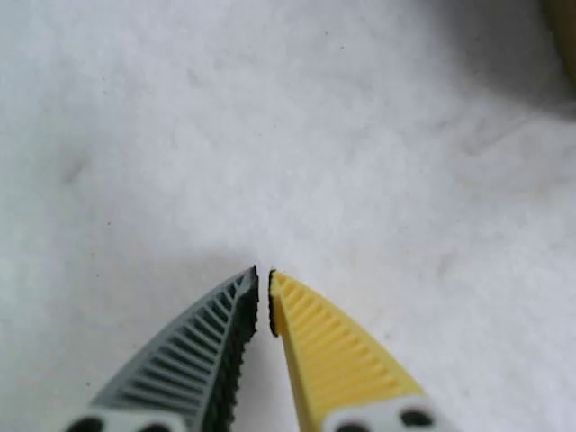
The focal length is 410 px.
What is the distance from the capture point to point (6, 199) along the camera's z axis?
0.554 ft

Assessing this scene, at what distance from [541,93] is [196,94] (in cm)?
12.8

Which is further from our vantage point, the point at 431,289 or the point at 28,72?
the point at 28,72

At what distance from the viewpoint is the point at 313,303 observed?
0.11 metres

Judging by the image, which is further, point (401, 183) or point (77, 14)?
point (77, 14)

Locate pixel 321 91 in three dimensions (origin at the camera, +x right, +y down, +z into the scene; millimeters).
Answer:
(12, -48, 156)

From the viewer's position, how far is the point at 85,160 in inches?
6.55

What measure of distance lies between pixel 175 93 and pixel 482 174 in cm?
12.1

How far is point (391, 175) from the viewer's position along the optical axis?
0.15m

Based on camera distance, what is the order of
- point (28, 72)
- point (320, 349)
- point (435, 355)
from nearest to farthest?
point (320, 349) → point (435, 355) → point (28, 72)

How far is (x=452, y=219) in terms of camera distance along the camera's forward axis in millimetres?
140

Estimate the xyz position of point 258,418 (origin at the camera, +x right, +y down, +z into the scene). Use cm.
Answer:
(-1.0, 6.9, 13.9)

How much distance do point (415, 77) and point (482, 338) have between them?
9.4cm

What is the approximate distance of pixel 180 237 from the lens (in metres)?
0.15

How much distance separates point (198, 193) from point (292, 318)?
71 millimetres

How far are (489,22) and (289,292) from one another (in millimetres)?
123

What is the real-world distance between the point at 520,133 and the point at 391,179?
0.05 m

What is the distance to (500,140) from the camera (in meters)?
0.14

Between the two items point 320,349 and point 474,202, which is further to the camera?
point 474,202

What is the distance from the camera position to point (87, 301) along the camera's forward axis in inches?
6.14

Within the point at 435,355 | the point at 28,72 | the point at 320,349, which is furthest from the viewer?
the point at 28,72

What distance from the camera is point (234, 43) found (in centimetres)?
16.5

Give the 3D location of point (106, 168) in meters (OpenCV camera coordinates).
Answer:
(-0.074, -0.019, 0.165)
